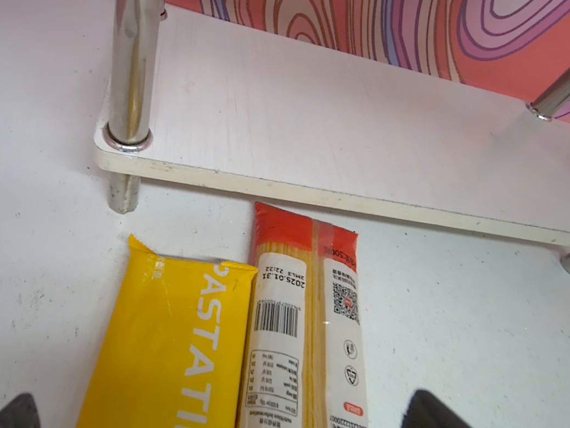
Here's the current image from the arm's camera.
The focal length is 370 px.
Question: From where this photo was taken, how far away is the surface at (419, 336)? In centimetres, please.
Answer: 31.2

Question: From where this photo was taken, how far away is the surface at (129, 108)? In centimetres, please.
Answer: 20.0

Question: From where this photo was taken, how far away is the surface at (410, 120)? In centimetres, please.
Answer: 37.1

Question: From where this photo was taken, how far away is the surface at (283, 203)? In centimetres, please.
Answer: 33.8

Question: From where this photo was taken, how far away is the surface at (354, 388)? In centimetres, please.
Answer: 23.4

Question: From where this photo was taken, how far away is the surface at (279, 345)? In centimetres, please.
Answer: 22.5

